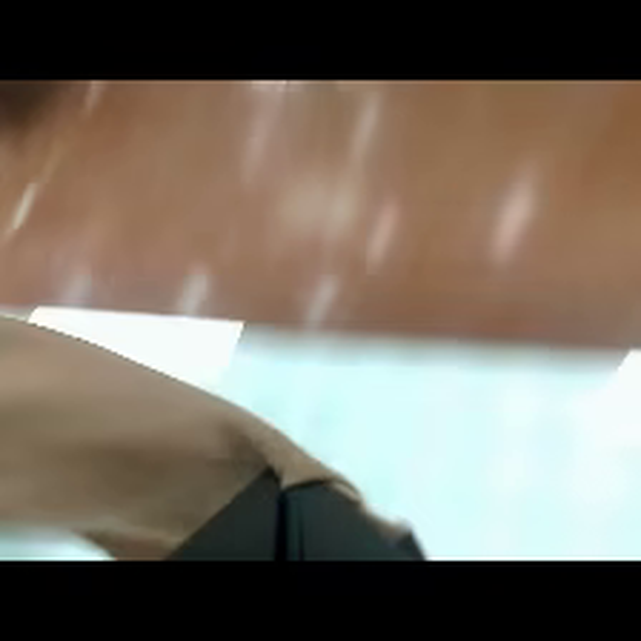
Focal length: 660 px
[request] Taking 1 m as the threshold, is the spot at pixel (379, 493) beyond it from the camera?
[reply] No.
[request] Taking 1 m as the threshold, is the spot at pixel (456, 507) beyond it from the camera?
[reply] No.
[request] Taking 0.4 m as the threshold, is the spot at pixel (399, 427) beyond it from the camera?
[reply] Yes.
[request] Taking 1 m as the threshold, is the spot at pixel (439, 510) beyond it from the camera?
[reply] No.
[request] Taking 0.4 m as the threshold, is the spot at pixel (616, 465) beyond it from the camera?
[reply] Yes.
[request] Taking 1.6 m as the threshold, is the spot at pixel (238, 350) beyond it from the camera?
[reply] No.
